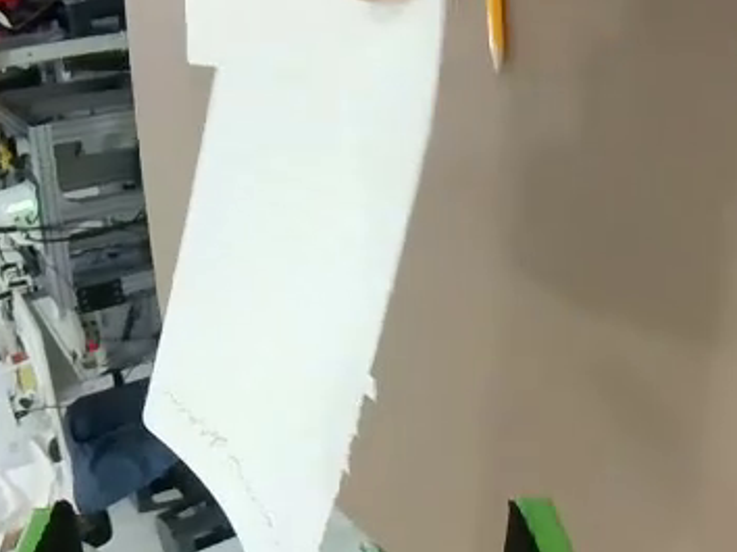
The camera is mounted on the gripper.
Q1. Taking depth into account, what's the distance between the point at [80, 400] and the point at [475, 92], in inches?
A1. About 96.8 in apart.

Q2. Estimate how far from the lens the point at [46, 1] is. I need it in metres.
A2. I'd say 3.013 m.

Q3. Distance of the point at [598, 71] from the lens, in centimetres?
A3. It's about 30.2 cm away.

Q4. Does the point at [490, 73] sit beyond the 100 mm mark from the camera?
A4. yep

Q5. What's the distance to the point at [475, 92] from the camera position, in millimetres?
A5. I'd say 366 mm.

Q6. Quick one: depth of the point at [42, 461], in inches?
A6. I'd estimate 101.5 in.

